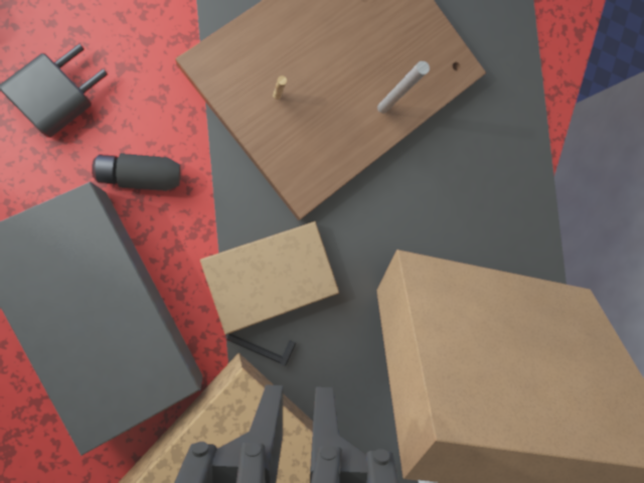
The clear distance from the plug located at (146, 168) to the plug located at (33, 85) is 1.0 inches.
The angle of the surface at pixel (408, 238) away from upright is 90 degrees.
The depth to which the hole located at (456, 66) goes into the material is 0.2 inches.
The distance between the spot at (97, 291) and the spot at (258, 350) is 3.9 inches.
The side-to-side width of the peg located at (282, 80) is 0.2 inches.
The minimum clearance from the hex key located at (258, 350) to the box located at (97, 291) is 0.9 inches.
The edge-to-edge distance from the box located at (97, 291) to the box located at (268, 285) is 0.9 inches.
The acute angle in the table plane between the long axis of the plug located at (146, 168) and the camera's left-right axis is 3 degrees.
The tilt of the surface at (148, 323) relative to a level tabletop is 0 degrees.
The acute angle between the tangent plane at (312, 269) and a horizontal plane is 0 degrees.
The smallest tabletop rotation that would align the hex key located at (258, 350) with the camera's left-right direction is 25 degrees.
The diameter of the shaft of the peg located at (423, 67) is 0.3 inches.
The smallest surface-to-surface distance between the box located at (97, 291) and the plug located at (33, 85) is 1.6 inches.
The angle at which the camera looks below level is 78 degrees.
